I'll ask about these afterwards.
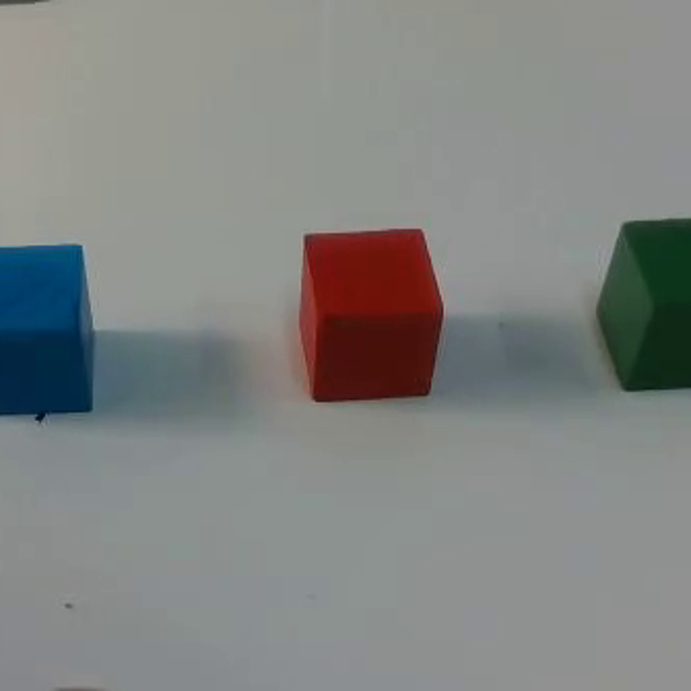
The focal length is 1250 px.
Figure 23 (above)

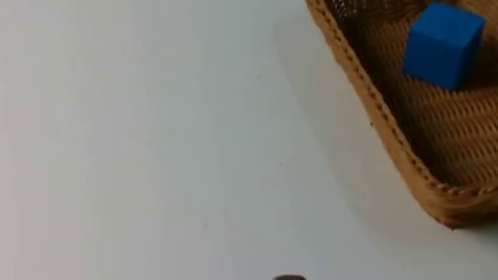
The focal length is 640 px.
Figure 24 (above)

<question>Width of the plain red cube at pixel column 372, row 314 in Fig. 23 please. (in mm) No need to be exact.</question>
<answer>59</answer>
